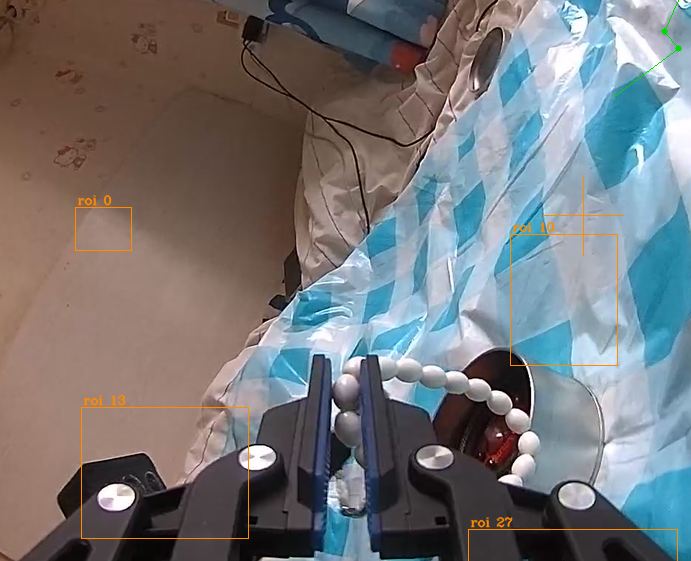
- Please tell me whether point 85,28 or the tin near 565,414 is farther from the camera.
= point 85,28
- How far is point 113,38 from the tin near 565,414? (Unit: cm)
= 149.7
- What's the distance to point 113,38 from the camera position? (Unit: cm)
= 113.3
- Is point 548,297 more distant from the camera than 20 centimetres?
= Yes.
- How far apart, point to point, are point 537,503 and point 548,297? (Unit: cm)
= 21.1
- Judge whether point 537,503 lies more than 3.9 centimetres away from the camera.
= Yes.
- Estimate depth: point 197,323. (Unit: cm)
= 94.9
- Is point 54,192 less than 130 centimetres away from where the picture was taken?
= Yes.
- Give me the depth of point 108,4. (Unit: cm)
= 104.1
